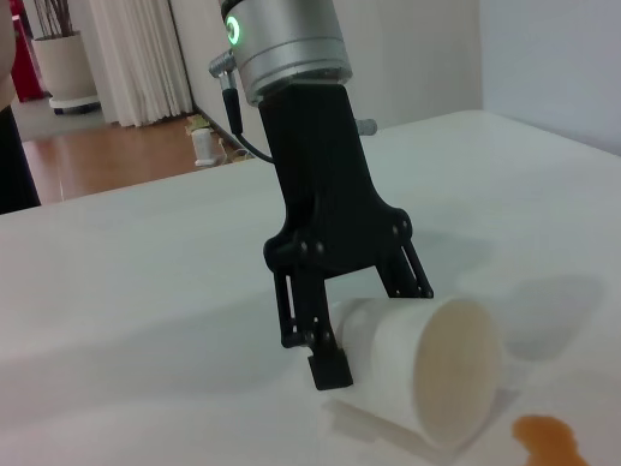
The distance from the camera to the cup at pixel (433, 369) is 31.2 centimetres.
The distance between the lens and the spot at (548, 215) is 56.3 centimetres.
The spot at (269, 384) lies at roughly 41.3 centimetres from the camera.
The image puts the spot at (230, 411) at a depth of 39.6 centimetres.
